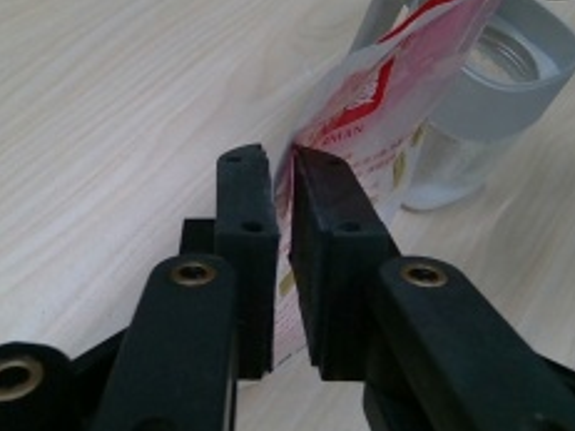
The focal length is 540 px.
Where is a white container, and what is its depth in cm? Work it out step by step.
Location: (523, 58)
Edge pixels: (423, 210), (553, 15)
Size in pixels = √((553 - 423)² + (210 - 15)²) = 234 px
Real size ≈ 11.8 cm
Depth = focal length · real size / size in pixels = 540 · 11.8 / 234 = 27.2 cm
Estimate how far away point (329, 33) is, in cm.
40.2
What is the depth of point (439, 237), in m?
0.308
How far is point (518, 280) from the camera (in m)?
0.298
